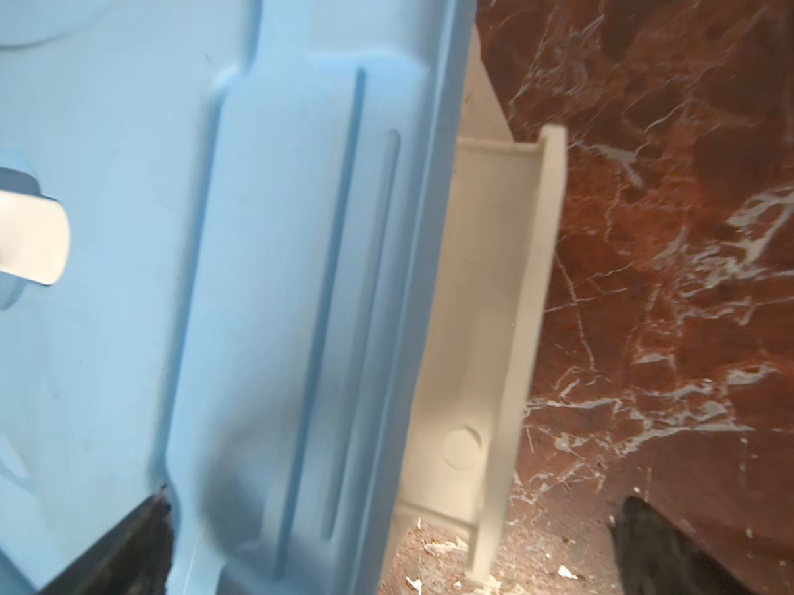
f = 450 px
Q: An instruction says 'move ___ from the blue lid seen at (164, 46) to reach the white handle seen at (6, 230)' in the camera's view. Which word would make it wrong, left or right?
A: right
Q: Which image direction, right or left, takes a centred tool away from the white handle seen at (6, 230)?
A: right
